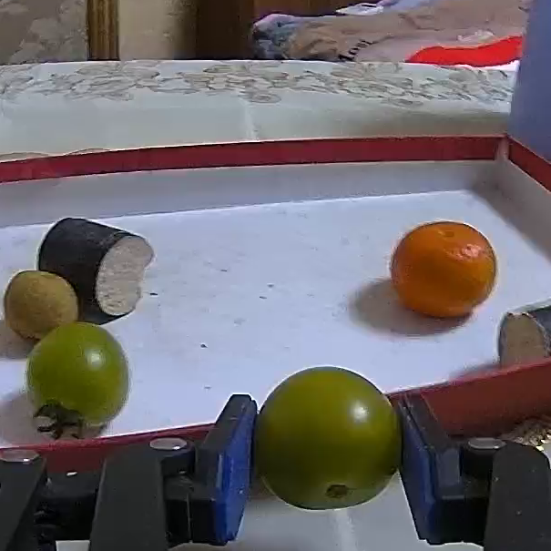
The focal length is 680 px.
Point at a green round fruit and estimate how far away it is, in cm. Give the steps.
Position in the image: (324, 429)
Endpoints: (327, 367), (327, 507)
Apparent span = 507 − 367 = 140 px
Real span ≈ 3.1 cm
Depth = focal length × real span ÷ apparent span = 680 × 3.1 ÷ 140 = 15.1 cm
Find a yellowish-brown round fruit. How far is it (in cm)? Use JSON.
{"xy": [41, 301], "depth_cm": 23.7}
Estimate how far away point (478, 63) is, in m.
1.279
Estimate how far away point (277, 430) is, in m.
0.141
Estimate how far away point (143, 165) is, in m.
0.338
